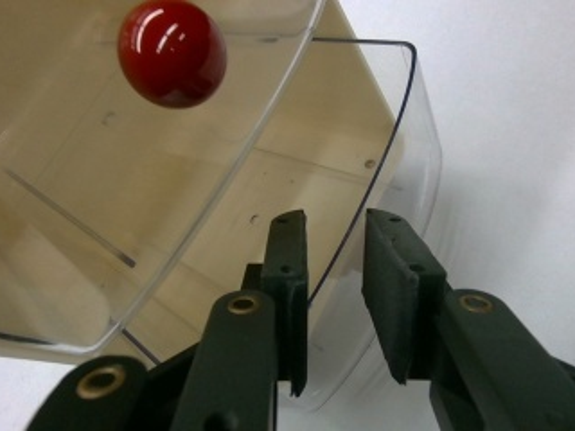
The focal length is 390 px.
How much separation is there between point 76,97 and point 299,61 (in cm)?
12.4

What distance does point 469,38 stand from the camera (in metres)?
0.213

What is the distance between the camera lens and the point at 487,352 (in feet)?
0.184

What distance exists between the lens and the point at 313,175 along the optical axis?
0.668 ft

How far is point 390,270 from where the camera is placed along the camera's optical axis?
8.2cm

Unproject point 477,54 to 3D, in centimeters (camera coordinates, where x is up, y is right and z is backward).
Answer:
(8.7, 10.2, -20.5)

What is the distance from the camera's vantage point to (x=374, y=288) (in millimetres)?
93

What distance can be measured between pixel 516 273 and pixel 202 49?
0.142 meters

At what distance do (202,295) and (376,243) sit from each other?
135 mm

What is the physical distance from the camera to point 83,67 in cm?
18.8

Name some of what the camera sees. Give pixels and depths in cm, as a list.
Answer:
- bottom drawer (390, 169): 18.3 cm

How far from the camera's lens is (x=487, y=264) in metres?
0.154

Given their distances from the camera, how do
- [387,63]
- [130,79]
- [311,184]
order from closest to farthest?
[130,79], [311,184], [387,63]

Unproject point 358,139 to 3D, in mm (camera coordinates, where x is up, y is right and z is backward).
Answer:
(38, 35, -192)

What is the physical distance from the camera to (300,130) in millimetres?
215

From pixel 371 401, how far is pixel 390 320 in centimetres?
8.8

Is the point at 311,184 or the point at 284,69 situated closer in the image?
the point at 284,69

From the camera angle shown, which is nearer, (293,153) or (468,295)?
(468,295)
